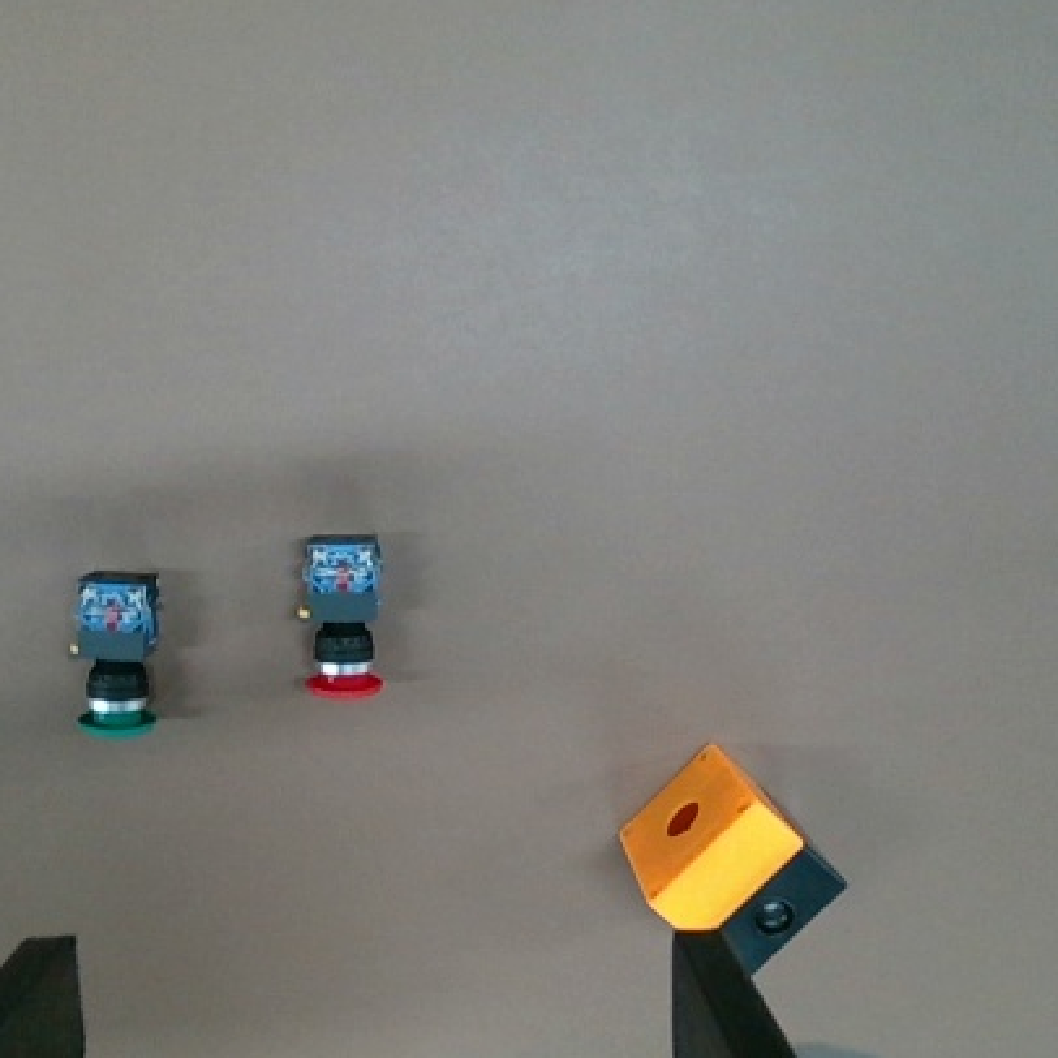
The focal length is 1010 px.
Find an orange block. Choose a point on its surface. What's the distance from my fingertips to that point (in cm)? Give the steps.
Where the fingertips would meet: pixel (377, 949), depth ≈ 16.4 cm
Orange block: pixel (707, 840), depth ≈ 47.1 cm
Forward = object depth - fingertip depth = 47.1 - 16.4 = 30.7 cm
Right of the fingertips ≈ 13.4 cm
Down from the fingertips ≈ 6.1 cm
Distance = √(forward² + right² + down²) = √(30.7² + 13.4² + 6.1²) = 34.0 cm
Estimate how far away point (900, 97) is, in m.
0.466
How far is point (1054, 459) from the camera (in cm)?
50.6
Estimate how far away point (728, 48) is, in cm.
45.9
